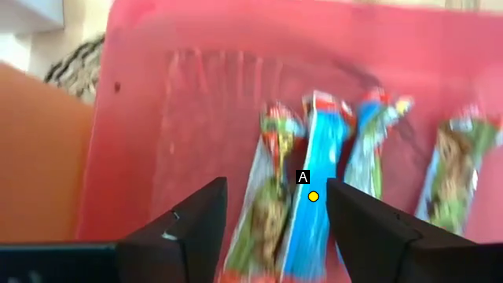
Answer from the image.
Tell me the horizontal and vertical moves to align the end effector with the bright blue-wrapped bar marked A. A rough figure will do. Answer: 3 centimeters right, 4 centimeters down
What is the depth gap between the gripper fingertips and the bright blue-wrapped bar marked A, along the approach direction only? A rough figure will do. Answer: approximately 5 centimeters
